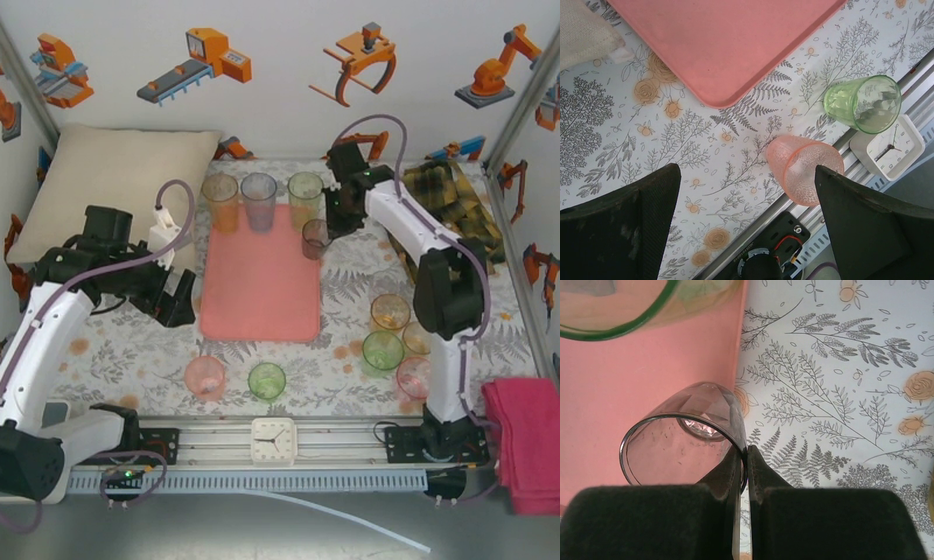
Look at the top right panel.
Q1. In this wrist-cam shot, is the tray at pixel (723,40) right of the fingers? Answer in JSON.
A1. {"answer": false}

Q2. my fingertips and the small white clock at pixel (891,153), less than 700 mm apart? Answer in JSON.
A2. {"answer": true}

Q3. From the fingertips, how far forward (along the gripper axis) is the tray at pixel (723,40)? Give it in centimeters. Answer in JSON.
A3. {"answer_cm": 20.6}

